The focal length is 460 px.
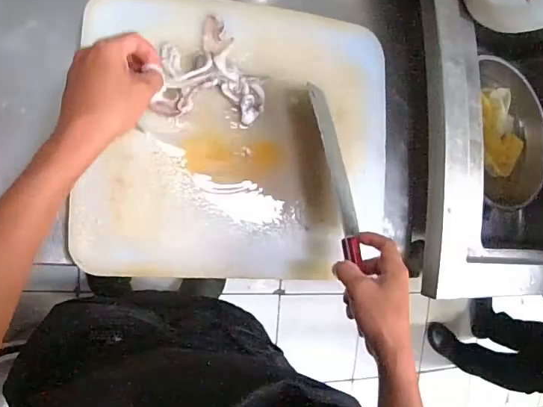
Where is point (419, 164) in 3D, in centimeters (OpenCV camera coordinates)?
(22.6, -6.1, 66.7)

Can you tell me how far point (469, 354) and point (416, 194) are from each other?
1.17 meters

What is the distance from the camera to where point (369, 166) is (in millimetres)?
605

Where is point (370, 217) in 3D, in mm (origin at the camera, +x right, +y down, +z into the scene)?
(132, 17, 600)

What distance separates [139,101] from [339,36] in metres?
0.33

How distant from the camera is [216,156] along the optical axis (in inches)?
21.02

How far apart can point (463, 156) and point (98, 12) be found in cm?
49.5

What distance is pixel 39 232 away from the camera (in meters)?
0.32

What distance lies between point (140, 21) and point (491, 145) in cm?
76.6

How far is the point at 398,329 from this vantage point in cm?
43.7

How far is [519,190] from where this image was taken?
982mm

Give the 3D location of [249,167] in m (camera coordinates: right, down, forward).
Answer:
(-0.025, -0.043, 0.548)

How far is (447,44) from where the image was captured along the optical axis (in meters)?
0.57

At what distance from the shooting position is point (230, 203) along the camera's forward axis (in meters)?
0.53

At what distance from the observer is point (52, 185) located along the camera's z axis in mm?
311

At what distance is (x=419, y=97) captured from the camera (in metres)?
0.67
